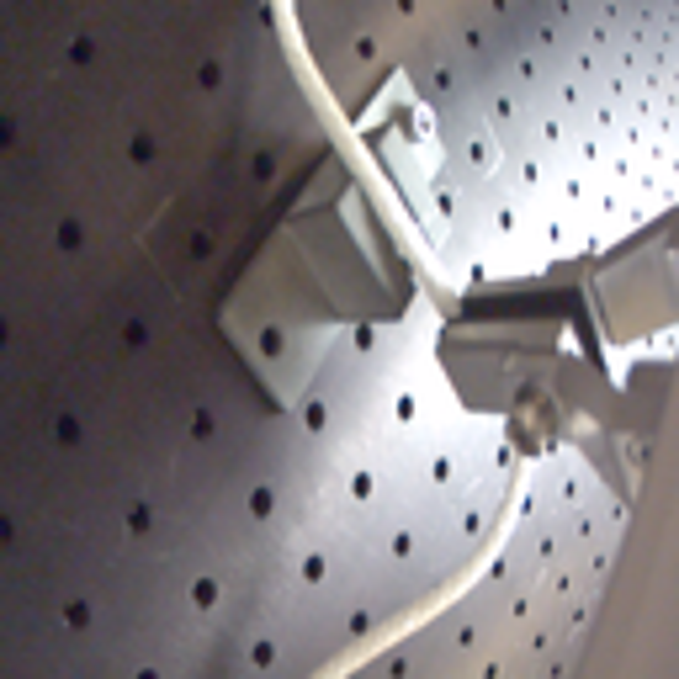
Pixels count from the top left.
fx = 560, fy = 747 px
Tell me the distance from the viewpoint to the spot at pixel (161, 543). 135 mm
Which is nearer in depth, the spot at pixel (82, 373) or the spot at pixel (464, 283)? the spot at pixel (82, 373)
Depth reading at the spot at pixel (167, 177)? 133 mm
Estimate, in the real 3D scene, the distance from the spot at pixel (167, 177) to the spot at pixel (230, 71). 29 mm
